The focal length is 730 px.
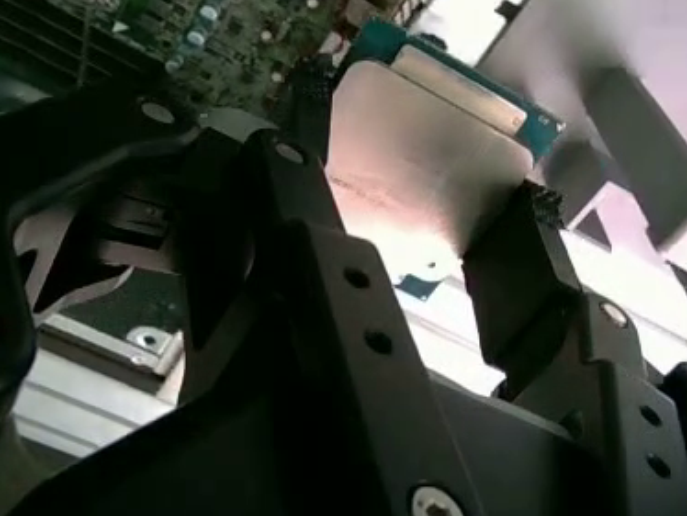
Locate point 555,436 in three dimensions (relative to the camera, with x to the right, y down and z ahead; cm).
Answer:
(2.6, 2.2, 9.0)

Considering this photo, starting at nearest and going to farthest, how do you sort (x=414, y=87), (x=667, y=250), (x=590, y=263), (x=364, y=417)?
1. (x=364, y=417)
2. (x=414, y=87)
3. (x=667, y=250)
4. (x=590, y=263)

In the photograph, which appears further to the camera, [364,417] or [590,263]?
[590,263]

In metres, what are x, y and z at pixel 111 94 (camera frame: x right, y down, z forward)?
(-0.033, -0.023, 0.103)

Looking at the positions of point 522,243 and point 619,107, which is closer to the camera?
point 522,243

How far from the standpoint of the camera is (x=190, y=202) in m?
0.105

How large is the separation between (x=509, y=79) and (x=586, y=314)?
29.0cm

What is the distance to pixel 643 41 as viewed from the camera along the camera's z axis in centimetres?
36.5

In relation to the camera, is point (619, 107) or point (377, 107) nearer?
point (377, 107)

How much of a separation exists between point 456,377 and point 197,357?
0.436 m

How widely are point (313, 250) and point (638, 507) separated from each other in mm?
45

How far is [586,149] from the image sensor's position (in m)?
0.401

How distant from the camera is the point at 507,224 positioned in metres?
0.145

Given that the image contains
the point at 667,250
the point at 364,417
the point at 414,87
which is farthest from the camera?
the point at 667,250

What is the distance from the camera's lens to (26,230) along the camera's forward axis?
83 millimetres

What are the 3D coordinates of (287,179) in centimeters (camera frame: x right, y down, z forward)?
(-0.8, -1.1, 10.2)

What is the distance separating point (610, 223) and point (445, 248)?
0.311 m

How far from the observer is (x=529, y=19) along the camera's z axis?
0.362 m

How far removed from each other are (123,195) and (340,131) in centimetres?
5.1

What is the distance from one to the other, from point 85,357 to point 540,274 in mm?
205

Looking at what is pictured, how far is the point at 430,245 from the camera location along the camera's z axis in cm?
15.4

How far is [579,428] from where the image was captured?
9.5 centimetres

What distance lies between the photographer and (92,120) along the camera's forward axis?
9.7 centimetres
